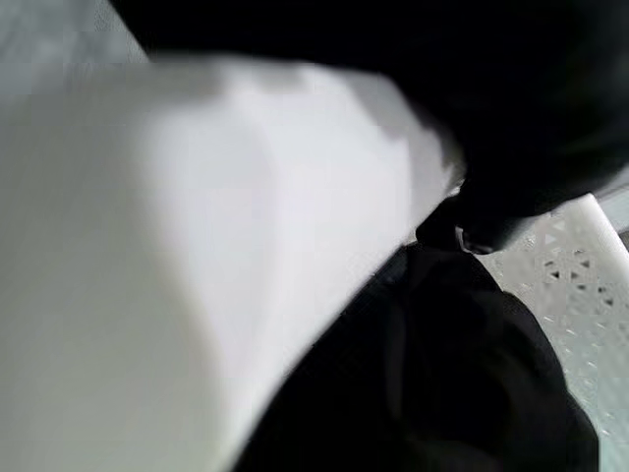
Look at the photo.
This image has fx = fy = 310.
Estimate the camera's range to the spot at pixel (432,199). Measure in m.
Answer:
0.074
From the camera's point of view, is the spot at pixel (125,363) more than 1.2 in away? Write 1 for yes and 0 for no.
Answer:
1
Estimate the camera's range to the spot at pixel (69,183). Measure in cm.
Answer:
7.1
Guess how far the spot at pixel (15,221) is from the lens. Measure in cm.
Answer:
6.8
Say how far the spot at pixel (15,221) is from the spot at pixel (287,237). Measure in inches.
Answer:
2.4
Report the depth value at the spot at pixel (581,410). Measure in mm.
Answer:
120
